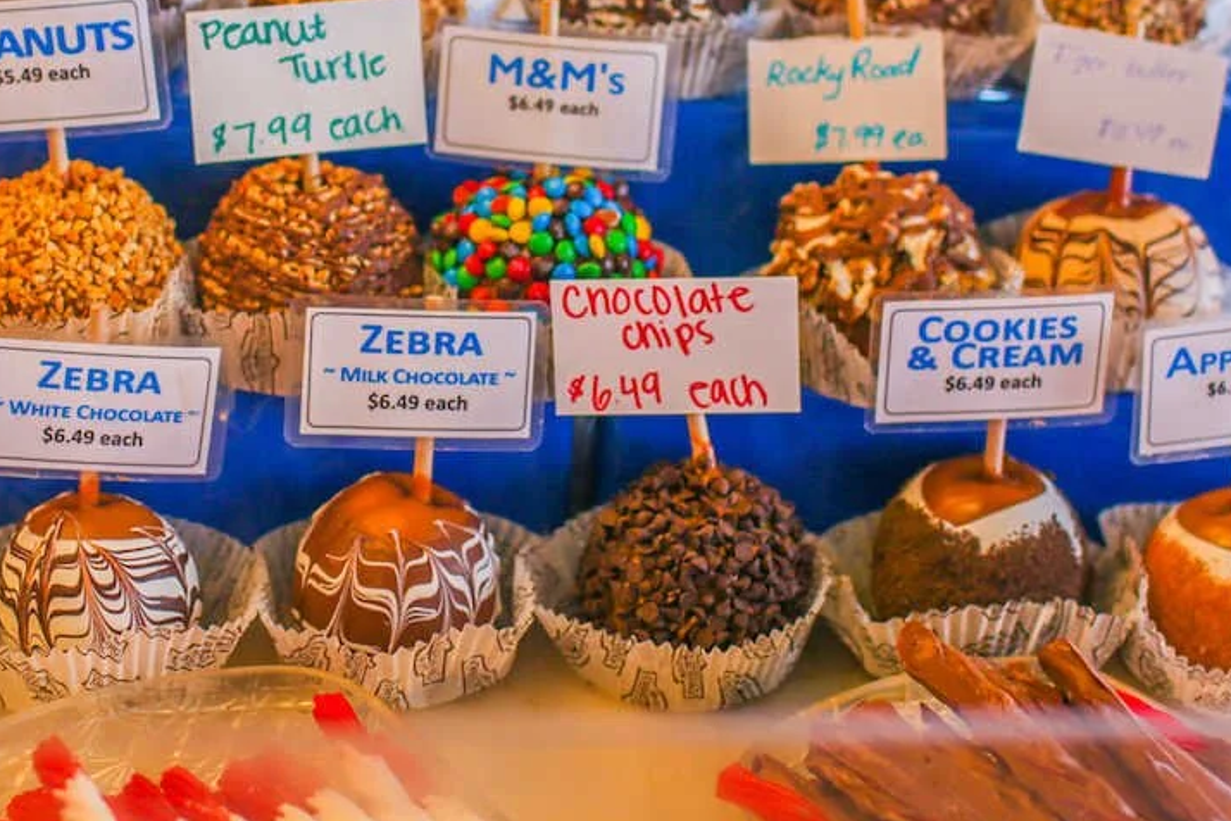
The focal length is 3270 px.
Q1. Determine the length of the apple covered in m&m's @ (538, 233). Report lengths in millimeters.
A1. 86

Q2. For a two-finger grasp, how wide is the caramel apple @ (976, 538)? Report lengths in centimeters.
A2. 7.9

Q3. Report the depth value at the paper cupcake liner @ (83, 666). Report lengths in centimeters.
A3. 118.9

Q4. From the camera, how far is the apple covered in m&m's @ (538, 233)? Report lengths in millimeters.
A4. 1275

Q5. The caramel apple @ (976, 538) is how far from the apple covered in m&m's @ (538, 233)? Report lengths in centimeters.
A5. 20.4

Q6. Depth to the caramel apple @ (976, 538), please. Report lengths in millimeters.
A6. 1244

